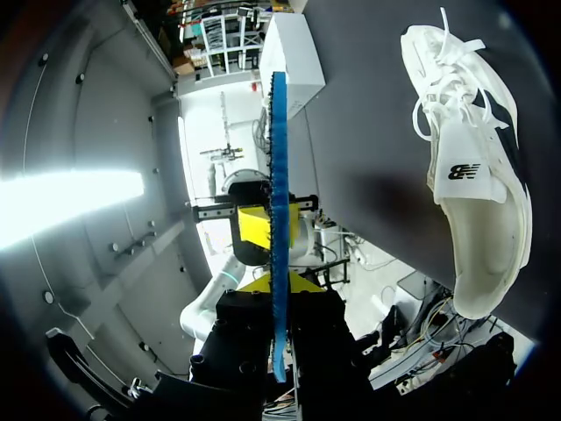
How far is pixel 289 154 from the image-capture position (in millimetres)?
894

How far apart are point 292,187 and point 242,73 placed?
15.792ft

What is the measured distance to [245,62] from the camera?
11.855 feet

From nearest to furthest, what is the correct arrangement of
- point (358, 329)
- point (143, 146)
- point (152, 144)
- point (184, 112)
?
point (358, 329), point (143, 146), point (152, 144), point (184, 112)

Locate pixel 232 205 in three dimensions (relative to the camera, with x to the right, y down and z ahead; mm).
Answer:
(-54, -1, 199)

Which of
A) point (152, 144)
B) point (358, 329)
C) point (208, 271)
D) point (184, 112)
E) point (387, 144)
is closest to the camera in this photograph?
point (387, 144)

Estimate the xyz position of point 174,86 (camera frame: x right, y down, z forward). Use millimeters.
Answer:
(-2955, -3330, 3699)

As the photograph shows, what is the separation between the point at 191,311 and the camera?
18.27 inches

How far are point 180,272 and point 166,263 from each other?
2.166ft

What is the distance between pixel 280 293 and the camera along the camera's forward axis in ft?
0.240

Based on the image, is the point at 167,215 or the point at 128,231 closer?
the point at 128,231

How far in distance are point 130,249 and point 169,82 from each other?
14.087 feet

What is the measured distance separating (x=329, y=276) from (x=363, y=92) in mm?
2635

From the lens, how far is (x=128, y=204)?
256.3cm

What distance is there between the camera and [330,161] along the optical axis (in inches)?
19.65

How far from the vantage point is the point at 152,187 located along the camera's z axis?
3.606 metres

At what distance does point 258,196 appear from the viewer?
0.209 meters

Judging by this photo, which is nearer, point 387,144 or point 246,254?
point 246,254

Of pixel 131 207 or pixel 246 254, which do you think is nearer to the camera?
pixel 246 254

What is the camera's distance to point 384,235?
1.075 feet

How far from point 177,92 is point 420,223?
18.442 ft

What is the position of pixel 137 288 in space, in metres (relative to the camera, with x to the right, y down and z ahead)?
(-2.472, 1.404, 2.223)

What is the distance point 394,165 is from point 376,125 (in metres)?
0.079
